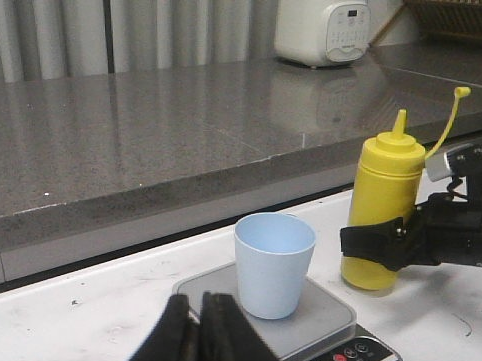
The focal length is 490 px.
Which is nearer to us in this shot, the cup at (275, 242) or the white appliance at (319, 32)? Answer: The cup
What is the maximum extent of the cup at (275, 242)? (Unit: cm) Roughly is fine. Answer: Approximately 10 centimeters
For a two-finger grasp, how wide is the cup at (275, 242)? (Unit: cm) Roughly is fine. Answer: Approximately 6 centimeters
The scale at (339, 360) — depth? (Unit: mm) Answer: Approximately 448 millimeters
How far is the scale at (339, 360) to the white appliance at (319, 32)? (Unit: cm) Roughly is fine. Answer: Approximately 96 centimeters
